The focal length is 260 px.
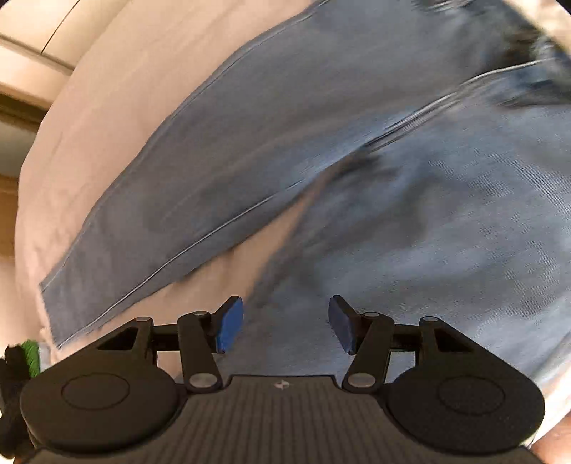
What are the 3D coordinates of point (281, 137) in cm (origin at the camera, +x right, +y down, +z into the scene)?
(-0.2, -9.5, 23.8)

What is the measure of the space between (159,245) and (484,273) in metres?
0.33

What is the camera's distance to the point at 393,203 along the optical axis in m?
0.18

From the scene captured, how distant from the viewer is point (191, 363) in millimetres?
63

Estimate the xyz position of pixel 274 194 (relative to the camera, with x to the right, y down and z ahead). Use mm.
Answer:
(-8, -37, 219)

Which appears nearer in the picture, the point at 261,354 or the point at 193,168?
the point at 261,354

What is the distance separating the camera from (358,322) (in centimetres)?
9.5

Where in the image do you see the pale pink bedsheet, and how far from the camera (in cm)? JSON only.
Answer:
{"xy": [118, 106], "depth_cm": 40.5}

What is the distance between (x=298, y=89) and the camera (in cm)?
24.4

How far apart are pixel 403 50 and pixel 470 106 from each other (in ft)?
0.34

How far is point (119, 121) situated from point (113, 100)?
0.279ft

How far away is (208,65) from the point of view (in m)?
0.31

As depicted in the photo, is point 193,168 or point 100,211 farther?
point 100,211

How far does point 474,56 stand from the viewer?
163mm

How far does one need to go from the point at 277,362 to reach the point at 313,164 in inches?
6.22

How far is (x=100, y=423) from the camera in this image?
0.114 feet

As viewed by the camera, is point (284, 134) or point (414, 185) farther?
point (284, 134)

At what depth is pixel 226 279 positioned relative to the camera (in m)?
0.26
